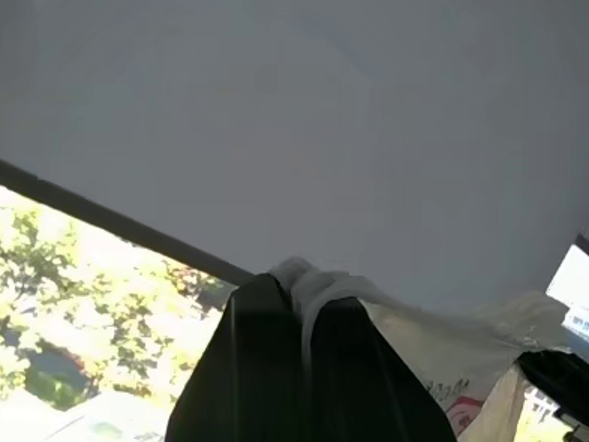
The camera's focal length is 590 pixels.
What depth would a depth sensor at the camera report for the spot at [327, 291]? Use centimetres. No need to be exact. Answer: Roughly 9 cm.
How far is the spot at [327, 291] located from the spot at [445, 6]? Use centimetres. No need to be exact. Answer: Roughly 94 cm.
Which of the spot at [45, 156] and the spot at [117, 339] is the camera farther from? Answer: The spot at [117, 339].
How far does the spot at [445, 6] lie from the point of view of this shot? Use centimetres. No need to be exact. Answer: Roughly 94 cm.
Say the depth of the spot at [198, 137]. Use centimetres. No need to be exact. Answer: Roughly 78 cm.
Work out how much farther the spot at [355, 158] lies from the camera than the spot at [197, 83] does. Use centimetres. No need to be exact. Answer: Roughly 17 cm.
